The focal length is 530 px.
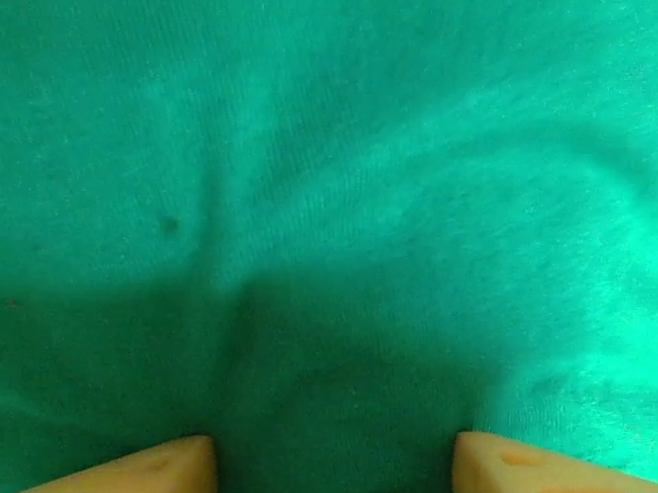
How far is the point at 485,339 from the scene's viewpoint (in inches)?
3.65

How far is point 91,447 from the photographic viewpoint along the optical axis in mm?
87

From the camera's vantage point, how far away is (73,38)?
81 millimetres

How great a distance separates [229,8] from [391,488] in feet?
0.286

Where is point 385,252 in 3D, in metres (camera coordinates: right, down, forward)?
(0.010, 0.001, 0.090)

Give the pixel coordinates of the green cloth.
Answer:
(335, 142)

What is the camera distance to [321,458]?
93mm

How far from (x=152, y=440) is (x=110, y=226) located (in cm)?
3.7

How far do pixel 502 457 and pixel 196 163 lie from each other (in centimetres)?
6.5

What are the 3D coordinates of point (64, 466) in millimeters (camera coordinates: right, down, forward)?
(-45, 37, 87)

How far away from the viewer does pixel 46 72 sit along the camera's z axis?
8.1 cm

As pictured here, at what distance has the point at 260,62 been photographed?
0.085 m

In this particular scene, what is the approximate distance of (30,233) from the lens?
83 mm

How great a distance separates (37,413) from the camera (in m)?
0.084
